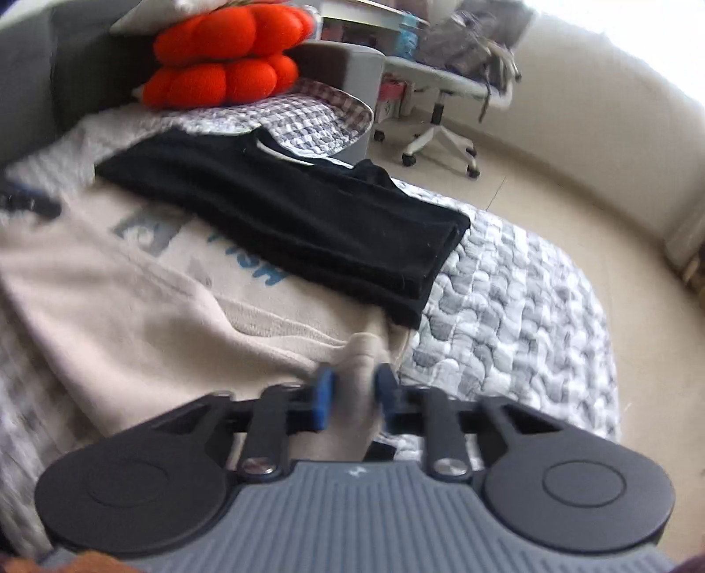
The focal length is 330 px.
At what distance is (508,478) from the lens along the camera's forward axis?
0.050 metres

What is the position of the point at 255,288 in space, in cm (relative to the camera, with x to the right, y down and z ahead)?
(-6.6, -0.3, 21.1)

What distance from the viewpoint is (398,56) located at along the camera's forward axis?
4.863 feet

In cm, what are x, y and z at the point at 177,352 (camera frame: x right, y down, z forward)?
(-9.6, 3.2, 15.7)

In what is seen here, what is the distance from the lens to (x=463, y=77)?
3.740ft

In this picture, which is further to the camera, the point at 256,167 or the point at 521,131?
the point at 521,131

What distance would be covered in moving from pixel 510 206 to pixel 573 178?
0.889 metres

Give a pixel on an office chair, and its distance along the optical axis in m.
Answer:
(440, 102), 1.411 m

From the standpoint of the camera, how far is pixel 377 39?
1.597 metres

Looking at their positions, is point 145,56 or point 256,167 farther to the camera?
point 145,56

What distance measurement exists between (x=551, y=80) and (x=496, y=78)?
0.684 meters

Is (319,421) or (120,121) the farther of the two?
(120,121)

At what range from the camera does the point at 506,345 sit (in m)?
0.210

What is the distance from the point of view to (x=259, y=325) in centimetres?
18.9

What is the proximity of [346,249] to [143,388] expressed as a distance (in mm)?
157

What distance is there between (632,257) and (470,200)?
3.467 ft

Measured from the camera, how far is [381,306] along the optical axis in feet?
0.656

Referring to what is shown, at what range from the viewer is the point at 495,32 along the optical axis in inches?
41.92
